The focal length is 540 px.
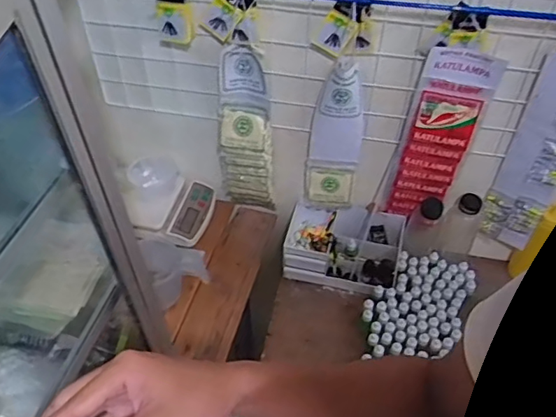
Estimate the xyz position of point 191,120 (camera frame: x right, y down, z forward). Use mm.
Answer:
(-164, -166, 1022)

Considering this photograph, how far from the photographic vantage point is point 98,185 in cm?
56.2

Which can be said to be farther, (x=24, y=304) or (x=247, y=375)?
(x=24, y=304)

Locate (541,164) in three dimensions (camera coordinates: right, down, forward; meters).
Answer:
(0.427, -0.071, 0.875)

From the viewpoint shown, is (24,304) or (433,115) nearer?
(24,304)

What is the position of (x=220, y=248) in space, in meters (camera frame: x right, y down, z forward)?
(-0.110, 0.077, 1.040)

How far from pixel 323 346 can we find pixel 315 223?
248 millimetres

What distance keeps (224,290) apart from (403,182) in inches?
15.20

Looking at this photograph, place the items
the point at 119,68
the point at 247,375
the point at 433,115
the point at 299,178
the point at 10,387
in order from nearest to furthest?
the point at 247,375
the point at 10,387
the point at 433,115
the point at 119,68
the point at 299,178

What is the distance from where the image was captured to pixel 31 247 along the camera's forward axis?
0.65 metres

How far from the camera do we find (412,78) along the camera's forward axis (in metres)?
0.87

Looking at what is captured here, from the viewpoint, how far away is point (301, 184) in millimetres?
1083

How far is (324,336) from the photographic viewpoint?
99.4cm

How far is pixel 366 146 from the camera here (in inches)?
38.24

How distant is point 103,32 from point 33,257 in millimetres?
449

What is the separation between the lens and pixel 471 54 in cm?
80.1

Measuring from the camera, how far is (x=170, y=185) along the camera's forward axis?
3.674 feet

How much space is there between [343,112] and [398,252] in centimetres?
33.0

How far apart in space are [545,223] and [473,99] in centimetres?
30.0

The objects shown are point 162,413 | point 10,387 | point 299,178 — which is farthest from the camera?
point 299,178

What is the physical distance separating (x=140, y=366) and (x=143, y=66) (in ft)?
2.23

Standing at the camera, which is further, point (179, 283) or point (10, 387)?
point (179, 283)

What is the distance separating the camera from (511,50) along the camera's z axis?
2.626 ft
